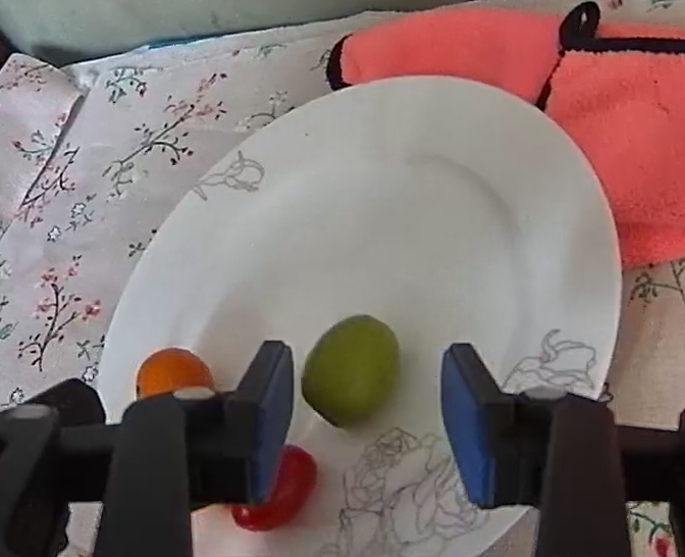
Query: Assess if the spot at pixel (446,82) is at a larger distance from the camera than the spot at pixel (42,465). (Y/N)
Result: Y
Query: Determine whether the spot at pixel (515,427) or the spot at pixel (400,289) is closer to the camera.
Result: The spot at pixel (515,427)
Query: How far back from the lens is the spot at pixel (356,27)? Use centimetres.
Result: Roughly 36.7 cm
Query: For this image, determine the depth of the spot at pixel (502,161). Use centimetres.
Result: Roughly 25.9 cm
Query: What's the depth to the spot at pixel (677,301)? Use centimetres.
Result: Roughly 22.2 cm
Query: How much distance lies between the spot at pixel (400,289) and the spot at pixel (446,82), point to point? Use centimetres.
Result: Roughly 8.4 cm
